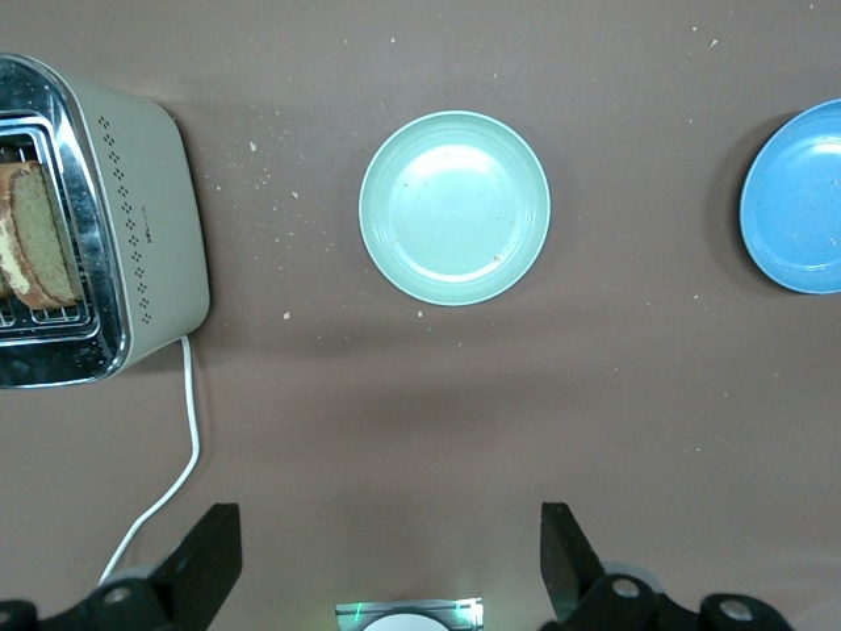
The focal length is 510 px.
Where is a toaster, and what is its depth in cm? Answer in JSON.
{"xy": [107, 145], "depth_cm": 39.4}
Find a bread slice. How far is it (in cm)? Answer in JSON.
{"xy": [33, 266], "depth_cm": 35.1}
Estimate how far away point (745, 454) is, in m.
0.619
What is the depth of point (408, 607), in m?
0.671
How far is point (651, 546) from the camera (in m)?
0.649
